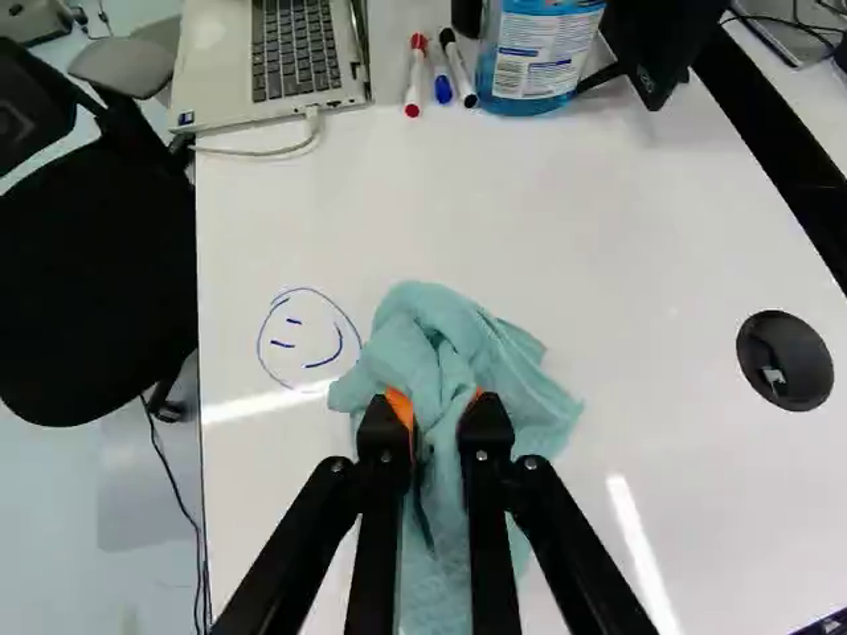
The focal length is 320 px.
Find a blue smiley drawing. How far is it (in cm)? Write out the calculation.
Pixel: (311, 341)
Edge pixels: (269, 376), (338, 307)
Size in the image = √((338 − 269)² + (376 − 307)²) = 98 px
Physical size ≈ 8.2 cm
Distance = focal length × physical size / size in the image = 320 × 8.2 / 98 = 26.8 cm
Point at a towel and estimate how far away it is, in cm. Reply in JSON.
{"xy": [463, 324], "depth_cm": 15.6}
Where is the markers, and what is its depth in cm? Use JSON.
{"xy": [440, 73], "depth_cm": 36.2}
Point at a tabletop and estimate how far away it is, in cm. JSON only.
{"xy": [596, 225], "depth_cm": 31.0}
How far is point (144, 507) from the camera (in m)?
0.940
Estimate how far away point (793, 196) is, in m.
0.343
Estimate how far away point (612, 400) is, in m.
0.259
